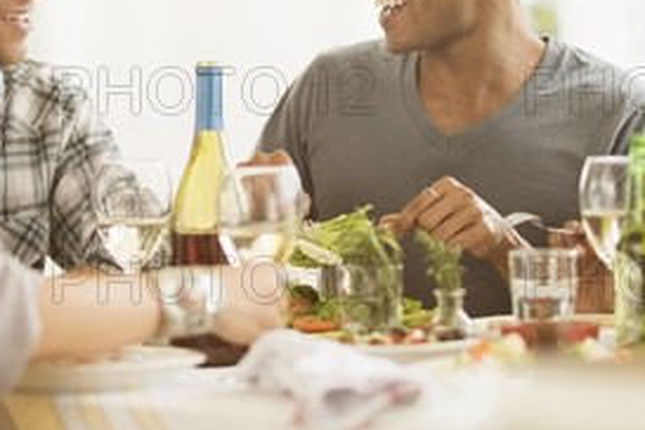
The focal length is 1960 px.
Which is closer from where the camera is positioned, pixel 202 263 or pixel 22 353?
pixel 22 353

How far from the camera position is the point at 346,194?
3.28m

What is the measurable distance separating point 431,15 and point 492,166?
0.31 meters

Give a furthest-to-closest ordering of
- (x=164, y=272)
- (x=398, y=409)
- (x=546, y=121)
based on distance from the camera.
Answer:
(x=546, y=121) > (x=164, y=272) > (x=398, y=409)

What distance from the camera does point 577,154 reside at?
316cm

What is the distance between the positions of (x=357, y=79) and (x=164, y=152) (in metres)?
2.09

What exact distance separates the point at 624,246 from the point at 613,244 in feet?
0.09

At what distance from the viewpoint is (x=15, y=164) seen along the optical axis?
2909 mm

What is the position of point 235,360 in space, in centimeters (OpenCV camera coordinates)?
(-9, 15, 205)

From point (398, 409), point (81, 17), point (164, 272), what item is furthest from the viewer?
point (81, 17)

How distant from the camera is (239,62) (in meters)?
5.31

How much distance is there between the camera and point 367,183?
10.7ft

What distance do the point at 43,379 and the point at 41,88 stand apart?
1.20 metres

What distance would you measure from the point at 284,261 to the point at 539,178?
3.28 ft

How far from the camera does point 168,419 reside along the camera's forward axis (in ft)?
5.65

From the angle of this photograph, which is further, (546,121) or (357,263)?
(546,121)

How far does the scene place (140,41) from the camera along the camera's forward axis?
17.3 feet

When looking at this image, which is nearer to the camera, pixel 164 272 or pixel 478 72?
pixel 164 272

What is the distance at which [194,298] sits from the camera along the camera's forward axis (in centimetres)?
197

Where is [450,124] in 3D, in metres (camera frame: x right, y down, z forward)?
(0.21, -0.15, 3.24)

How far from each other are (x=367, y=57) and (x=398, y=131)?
191 mm

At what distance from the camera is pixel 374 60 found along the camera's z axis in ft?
11.1

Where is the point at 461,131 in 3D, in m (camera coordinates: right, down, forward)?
(0.23, -0.14, 3.21)
